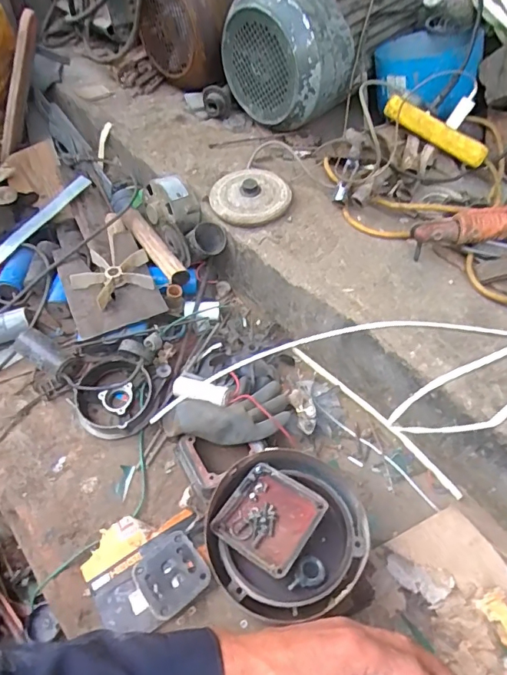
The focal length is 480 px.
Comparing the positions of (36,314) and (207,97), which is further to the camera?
(207,97)

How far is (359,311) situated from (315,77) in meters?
0.45

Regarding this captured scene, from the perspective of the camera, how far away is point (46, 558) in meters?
0.69

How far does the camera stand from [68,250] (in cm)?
93.3

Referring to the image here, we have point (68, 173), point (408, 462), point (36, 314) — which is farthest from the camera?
point (68, 173)

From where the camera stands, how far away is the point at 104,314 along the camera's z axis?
2.686 feet

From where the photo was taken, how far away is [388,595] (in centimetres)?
60.7

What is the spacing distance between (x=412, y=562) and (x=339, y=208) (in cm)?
57.1

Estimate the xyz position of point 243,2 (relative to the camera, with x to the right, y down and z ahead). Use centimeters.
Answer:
(-1.7, -59.6, 85.1)

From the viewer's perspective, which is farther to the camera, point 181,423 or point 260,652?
point 181,423

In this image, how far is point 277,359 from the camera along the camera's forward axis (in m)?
0.82

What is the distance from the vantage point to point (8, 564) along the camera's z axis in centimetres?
79.9

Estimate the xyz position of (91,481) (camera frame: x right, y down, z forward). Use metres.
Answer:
(-0.242, 0.216, 0.717)

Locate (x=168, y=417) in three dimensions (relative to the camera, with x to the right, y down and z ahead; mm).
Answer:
(-126, 119, 710)

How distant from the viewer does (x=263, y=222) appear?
2.774ft

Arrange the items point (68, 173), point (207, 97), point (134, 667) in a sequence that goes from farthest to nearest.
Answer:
point (68, 173)
point (207, 97)
point (134, 667)

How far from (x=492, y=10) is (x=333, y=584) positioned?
3.230ft

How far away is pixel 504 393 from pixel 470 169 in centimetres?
48.7

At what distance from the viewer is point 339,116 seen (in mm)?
983

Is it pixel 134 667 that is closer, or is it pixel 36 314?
pixel 134 667

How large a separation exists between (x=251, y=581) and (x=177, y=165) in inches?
30.33

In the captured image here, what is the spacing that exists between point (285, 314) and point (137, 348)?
0.862 feet

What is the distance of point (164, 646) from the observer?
1.169ft
